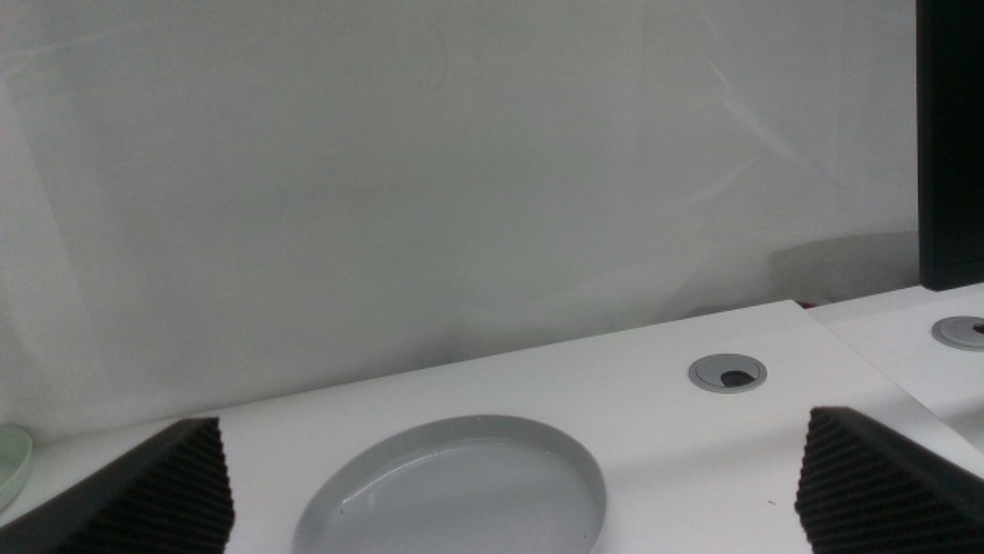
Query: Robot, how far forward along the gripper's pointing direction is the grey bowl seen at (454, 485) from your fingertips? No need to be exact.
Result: 0.28 meters
